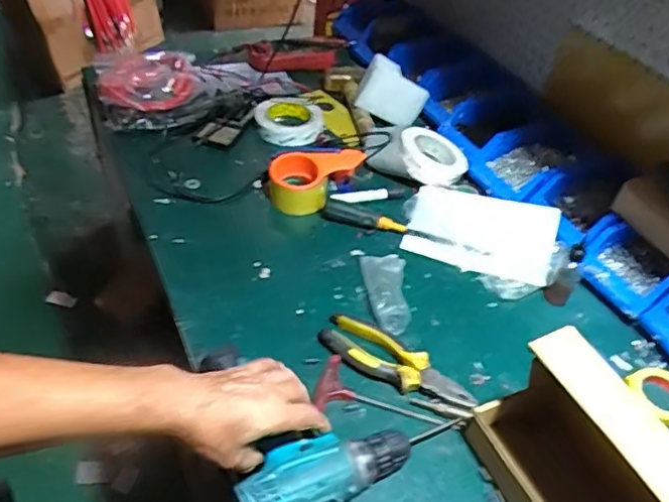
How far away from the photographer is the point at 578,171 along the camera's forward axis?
92.5 cm

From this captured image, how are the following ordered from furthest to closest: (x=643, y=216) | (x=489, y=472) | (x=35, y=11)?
1. (x=35, y=11)
2. (x=643, y=216)
3. (x=489, y=472)

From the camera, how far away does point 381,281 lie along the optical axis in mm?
798

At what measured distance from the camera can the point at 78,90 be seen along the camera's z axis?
196.2 cm

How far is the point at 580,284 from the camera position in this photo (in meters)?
0.804

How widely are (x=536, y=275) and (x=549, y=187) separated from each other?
0.153 m

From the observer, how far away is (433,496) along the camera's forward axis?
602mm

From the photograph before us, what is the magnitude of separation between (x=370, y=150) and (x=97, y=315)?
3.350ft

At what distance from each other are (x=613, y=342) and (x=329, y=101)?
67.3 centimetres

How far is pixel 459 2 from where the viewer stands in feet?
3.876

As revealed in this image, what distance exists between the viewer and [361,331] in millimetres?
730

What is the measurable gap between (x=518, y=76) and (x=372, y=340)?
0.683m

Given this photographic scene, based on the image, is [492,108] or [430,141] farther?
[492,108]

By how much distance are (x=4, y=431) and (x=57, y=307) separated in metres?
1.303

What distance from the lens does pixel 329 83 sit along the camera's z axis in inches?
44.99

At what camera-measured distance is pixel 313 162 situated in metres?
0.917

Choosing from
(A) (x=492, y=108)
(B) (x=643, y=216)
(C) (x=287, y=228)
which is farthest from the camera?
(A) (x=492, y=108)

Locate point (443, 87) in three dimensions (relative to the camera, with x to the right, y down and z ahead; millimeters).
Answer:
(210, -315, 1120)

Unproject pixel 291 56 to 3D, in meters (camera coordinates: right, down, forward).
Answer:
(-0.084, -0.382, 1.148)

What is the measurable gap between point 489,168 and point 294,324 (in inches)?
17.46

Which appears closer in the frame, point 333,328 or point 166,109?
point 333,328

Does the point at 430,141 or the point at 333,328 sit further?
the point at 430,141

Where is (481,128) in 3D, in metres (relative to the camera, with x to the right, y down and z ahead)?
(0.298, -0.249, 1.185)
